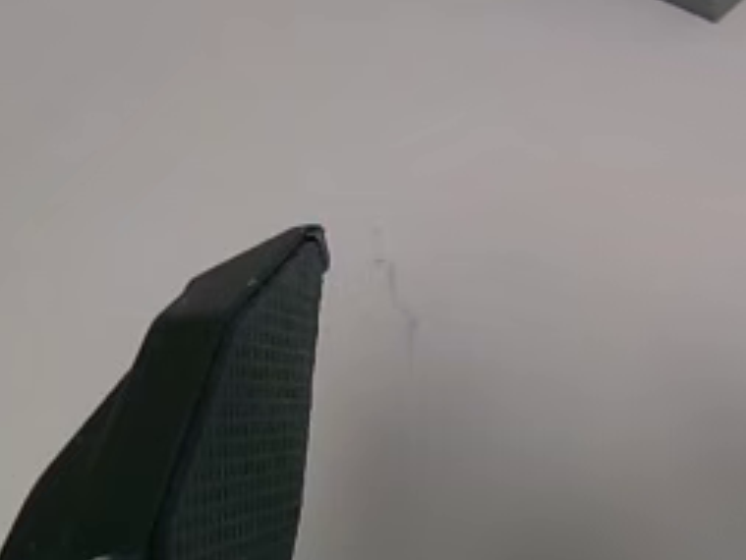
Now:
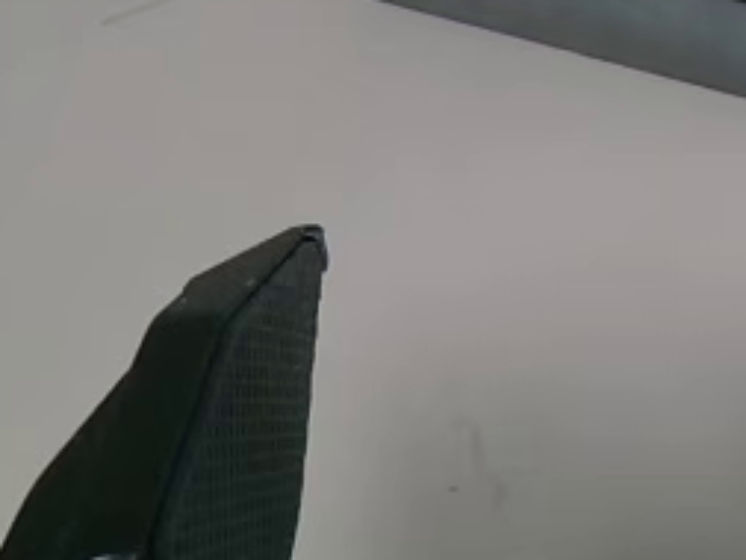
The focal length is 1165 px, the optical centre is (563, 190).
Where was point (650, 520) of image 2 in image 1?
[551, 360]
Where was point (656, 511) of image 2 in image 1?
[557, 353]
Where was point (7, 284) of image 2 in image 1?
out of view
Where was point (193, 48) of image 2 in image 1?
out of view
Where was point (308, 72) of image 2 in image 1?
out of view
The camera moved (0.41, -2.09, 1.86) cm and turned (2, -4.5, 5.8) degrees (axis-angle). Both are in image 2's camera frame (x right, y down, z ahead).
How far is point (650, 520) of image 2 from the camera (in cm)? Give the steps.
Same point in image 1: (551, 360)
Lens distortion: small
With the camera's turn undone = (551, 360) rotated by (-2, 4.5, -5.8) degrees = (662, 398)
Shift in y = 398 − 520 = -122 px
Pixels from centre = 398 − 190 = 208 px
Depth = (focal length × move down − pixels from centre × move ahead) ÷ shift = (1165 × (-2.09) − 208 × 1.86) ÷ (-122) = (-2434.85 − 386.88) ÷ (-122) = -2821.73 ÷ (-122) = 23.1 cm
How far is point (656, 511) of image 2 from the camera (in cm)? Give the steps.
Same point in image 1: (557, 353)
Lens distortion: small
With the camera's turn undone = (557, 353) rotated by (-2, 4.5, -5.8) degrees = (667, 390)
Shift in y = 390 − 511 = -121 px
Pixels from centre = 390 − 190 = 200 px
Depth = (focal length × move down − pixels from centre × move ahead) ÷ shift = (1165 × (-2.09) − 200 × 1.86) ÷ (-121) = (-2434.85 − 372) ÷ (-121) = -2806.85 ÷ (-121) = 23.2 cm
